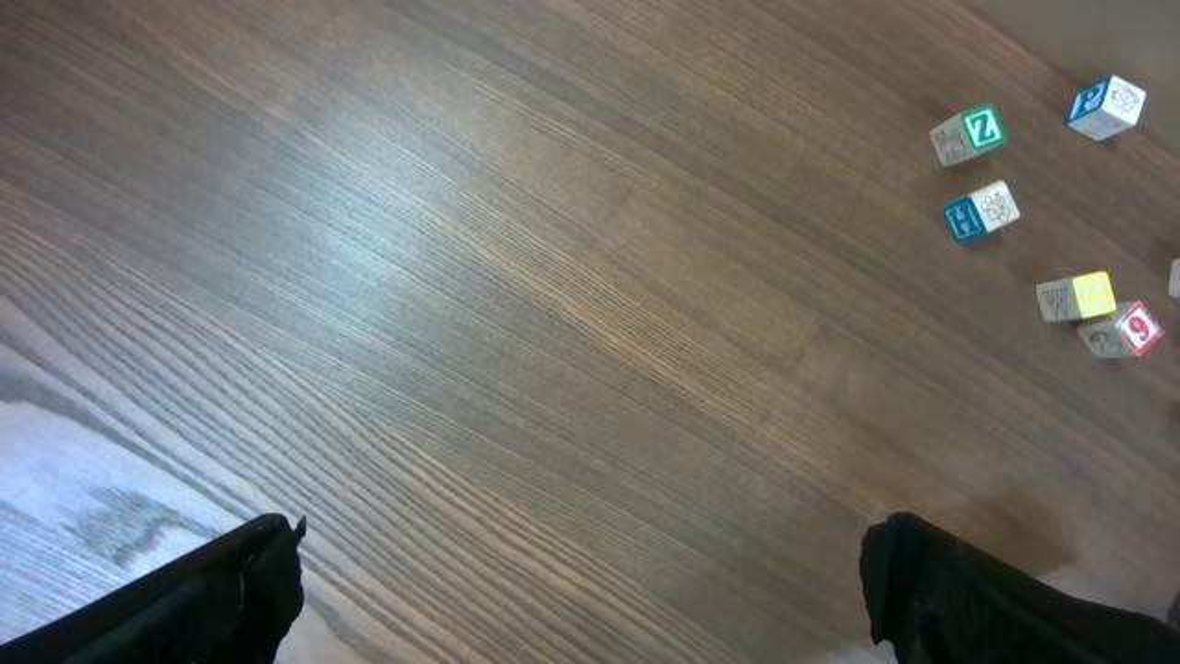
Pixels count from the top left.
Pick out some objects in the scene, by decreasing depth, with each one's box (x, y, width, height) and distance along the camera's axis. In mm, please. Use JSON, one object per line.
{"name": "wooden alphabet block", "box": [1068, 76, 79, 64], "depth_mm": 447}
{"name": "wooden alphabet block", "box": [931, 105, 76, 61], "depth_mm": 426}
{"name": "wooden alphabet block", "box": [1077, 302, 88, 56], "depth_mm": 425}
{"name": "wooden alphabet block", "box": [1036, 271, 81, 52], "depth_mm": 425}
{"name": "wooden alphabet block", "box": [944, 181, 76, 62], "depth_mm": 422}

